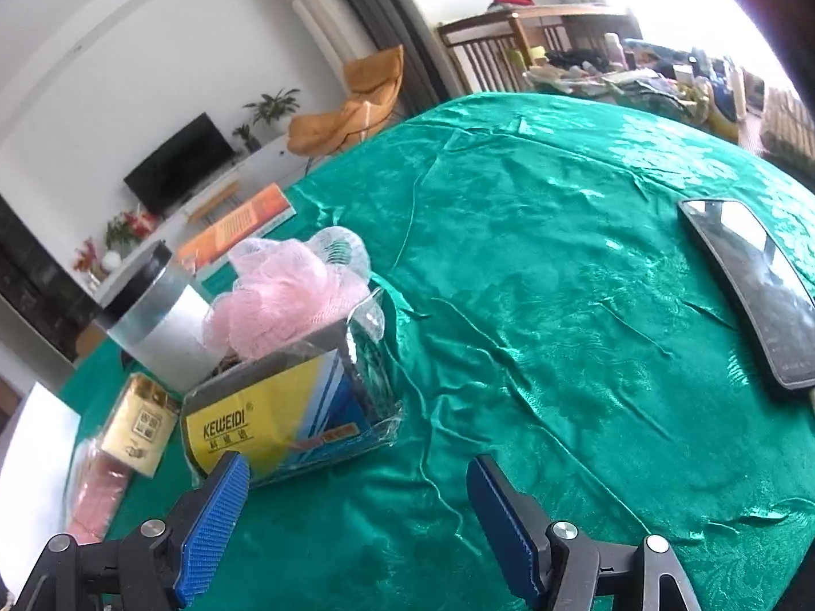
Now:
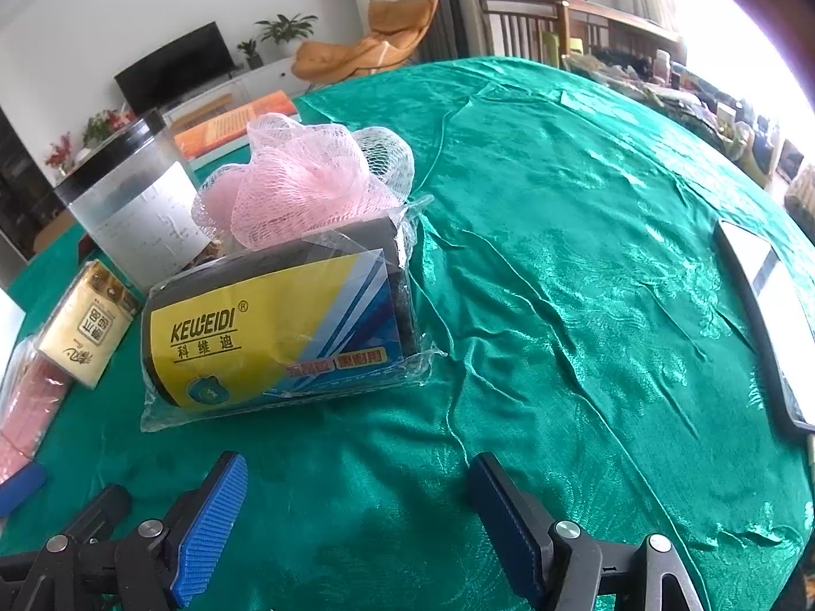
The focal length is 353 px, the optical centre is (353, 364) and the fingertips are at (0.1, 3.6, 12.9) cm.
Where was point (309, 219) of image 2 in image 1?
[290, 325]
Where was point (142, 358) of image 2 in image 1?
[185, 451]
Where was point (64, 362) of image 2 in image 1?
[124, 457]
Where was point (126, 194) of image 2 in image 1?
[152, 319]
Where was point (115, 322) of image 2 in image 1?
[163, 422]
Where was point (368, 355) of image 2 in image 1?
[344, 430]
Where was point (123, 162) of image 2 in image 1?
[144, 292]
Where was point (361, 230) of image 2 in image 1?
[322, 334]
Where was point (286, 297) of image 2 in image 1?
[277, 396]
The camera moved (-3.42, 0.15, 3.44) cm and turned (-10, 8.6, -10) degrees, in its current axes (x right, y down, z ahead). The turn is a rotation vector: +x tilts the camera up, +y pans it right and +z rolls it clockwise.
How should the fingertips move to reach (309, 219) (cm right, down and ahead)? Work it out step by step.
Match in image 1: (290, 325)
Lens distortion: small
Without the rotation = (290, 325) rotated by (10, -8.6, 10) degrees = (244, 242)
Disparity in x = 244 - 309 = -65 px
Pixels from centre = 244 - 353 = -109 px
Depth = (focal length * move right - pixels from centre * move ahead) / disparity = (353 * (-3.42) - (-109) * 3.44) / (-65) = (-1207.26 - (-374.96)) / (-65) = -832.3 / (-65) = 12.8 cm
Right of the camera ~ -1.7 cm
Down from the camera ~ -5.6 cm
From the fingertips = (right, down, depth) - fingertips = (-1.7, -5.6, 12.8) - (0.1, 3.6, 12.9) = (-1.8, -9.2, -0.1) cm
Would the fingertips close on that exact spot? no
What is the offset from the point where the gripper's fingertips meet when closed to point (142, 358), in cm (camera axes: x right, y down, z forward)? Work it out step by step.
Match in image 1: (185, 451)
Lens distortion: large, but it mostly cancels out here
Without the rotation = (185, 451) rotated by (10, -8.6, 10) degrees = (111, 356)
Disparity in x = 111 - 142 = -31 px
Pixels from centre = 111 - 353 = -242 px
Depth = (focal length * move right - pixels from centre * move ahead) / disparity = (353 * (-3.42) - (-242) * 3.44) / (-31) = (-1207.26 - (-832.48)) / (-31) = -374.78 / (-31) = 12.1 cm
Right of the camera ~ -8.3 cm
Down from the camera ~ -0.3 cm
From the fingertips = (right, down, depth) - fingertips = (-8.3, -0.3, 12.1) - (0.1, 3.6, 12.9) = (-8.4, -3.9, -0.8) cm
Would the fingertips close on that exact spot? no
